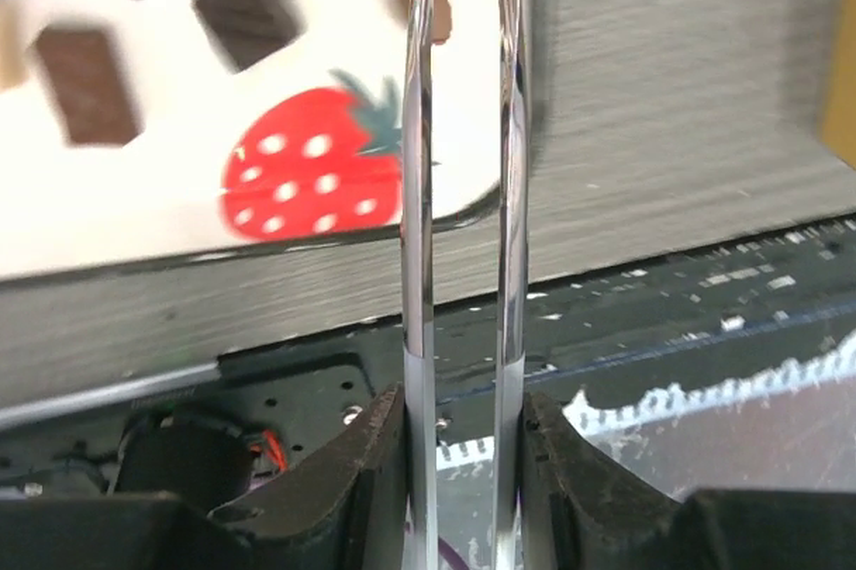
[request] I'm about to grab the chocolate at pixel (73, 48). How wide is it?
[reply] 2.2cm.
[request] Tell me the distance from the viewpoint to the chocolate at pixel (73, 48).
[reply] 19.2cm.
